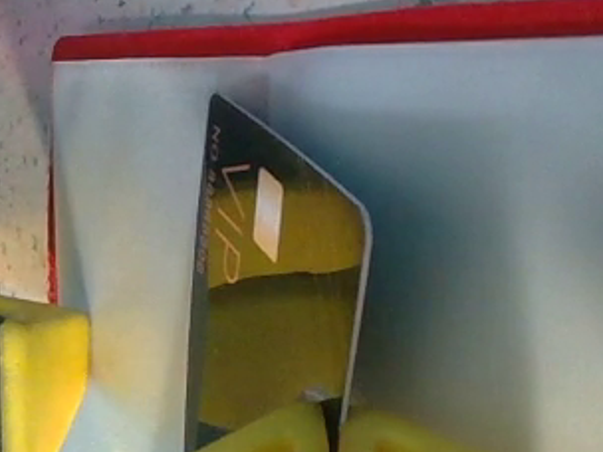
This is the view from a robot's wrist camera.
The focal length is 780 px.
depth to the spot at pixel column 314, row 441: 83 mm
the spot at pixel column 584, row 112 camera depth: 86 mm
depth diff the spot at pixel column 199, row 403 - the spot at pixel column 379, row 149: 23 mm
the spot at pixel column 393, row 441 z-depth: 83 mm
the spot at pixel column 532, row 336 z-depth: 92 mm
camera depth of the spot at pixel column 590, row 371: 88 mm
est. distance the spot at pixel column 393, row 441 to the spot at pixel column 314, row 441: 8 mm
